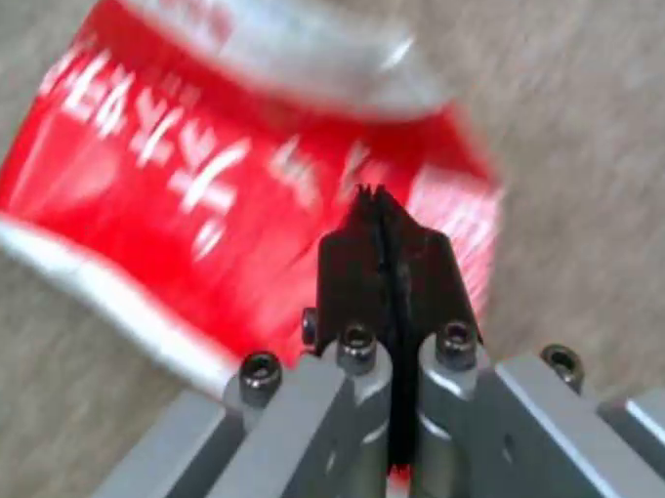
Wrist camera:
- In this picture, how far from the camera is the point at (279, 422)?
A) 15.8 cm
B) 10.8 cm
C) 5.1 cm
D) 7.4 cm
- D) 7.4 cm
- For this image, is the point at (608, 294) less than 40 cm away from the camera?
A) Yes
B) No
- A) Yes
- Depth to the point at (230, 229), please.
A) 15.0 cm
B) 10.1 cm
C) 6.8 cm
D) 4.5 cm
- A) 15.0 cm
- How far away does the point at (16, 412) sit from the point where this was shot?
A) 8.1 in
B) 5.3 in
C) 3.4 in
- B) 5.3 in
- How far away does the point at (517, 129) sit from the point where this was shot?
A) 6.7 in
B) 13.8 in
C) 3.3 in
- A) 6.7 in
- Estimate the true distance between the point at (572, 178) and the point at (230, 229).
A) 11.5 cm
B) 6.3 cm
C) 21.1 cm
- A) 11.5 cm
